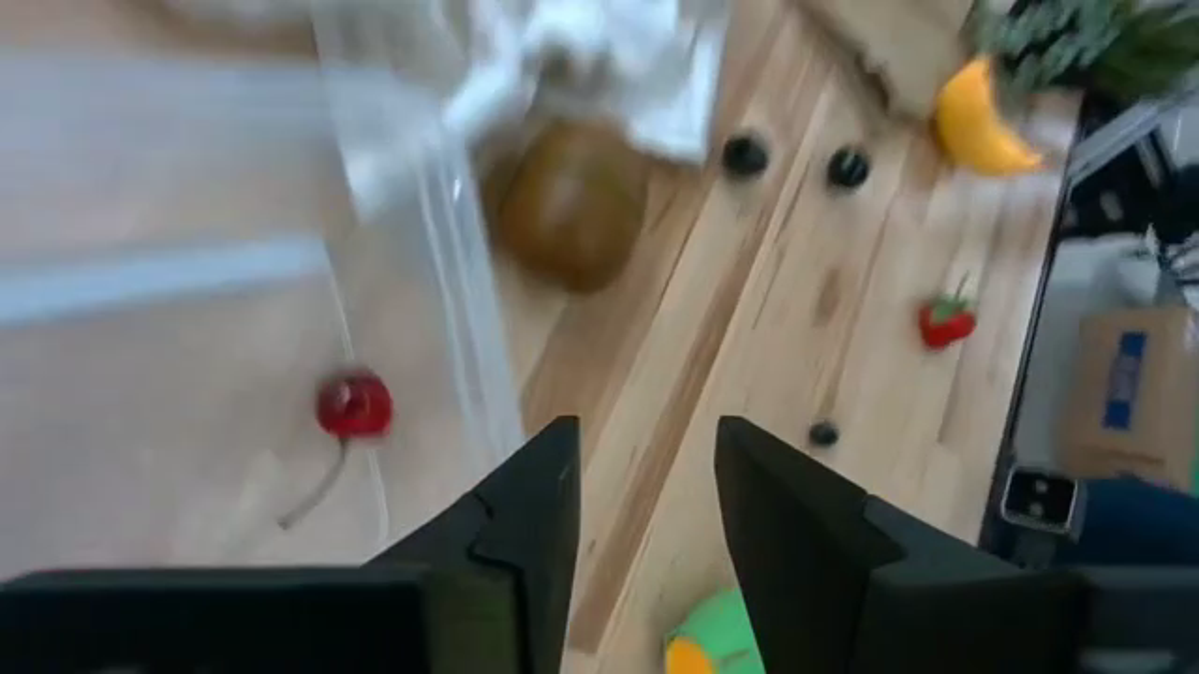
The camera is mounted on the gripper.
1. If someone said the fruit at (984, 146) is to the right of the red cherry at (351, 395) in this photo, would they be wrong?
No
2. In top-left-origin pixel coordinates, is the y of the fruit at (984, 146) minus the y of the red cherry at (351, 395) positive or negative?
Negative
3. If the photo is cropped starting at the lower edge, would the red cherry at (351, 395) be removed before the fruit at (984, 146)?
Yes
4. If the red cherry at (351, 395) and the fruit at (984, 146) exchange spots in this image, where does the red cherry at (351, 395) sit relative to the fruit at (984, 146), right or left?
Right
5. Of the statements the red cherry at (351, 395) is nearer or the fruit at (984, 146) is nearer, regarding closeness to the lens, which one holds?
The red cherry is nearer
